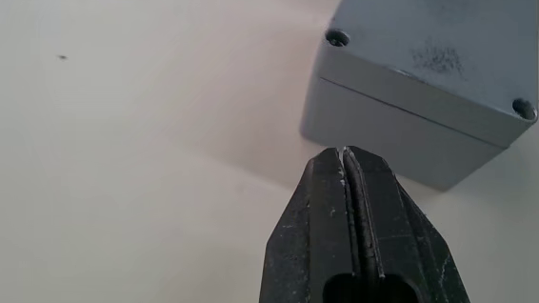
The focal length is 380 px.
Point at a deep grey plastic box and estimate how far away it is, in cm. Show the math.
Position in the image: (424, 78)
Endpoints: (329, 27), (537, 103)
Size in the image = √((537 - 329)² + (103 - 27)²) = 221 px
Real size ≈ 6.7 cm
Depth = focal length × real size / size in the image = 380 × 6.7 / 221 = 11.5 cm
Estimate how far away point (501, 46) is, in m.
0.124
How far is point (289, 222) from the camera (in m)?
0.069
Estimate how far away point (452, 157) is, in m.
0.133
